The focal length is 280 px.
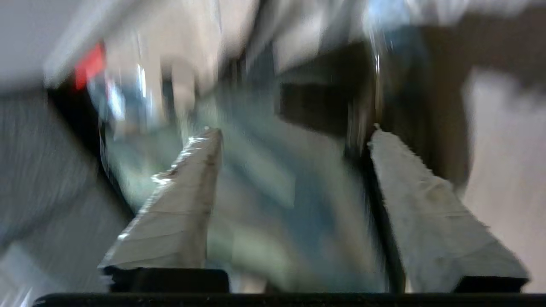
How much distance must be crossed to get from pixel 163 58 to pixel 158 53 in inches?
0.44

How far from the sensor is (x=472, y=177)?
0.305 metres

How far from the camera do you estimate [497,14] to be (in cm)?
22.6

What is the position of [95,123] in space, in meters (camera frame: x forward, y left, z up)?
(0.686, 0.449, 0.077)

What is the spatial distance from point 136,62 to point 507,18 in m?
0.542

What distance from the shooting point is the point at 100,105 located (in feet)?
2.152

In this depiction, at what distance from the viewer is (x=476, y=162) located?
0.298 m

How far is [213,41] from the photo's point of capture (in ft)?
1.289

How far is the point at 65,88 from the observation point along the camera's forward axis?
2.132 ft

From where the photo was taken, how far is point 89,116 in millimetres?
681

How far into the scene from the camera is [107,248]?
665 mm

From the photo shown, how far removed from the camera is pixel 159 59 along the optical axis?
0.475m

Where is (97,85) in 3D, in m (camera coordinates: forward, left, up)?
(0.626, 0.405, 0.159)

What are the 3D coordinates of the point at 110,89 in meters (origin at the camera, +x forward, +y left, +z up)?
(0.605, 0.362, 0.143)

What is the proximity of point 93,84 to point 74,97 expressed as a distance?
76 millimetres
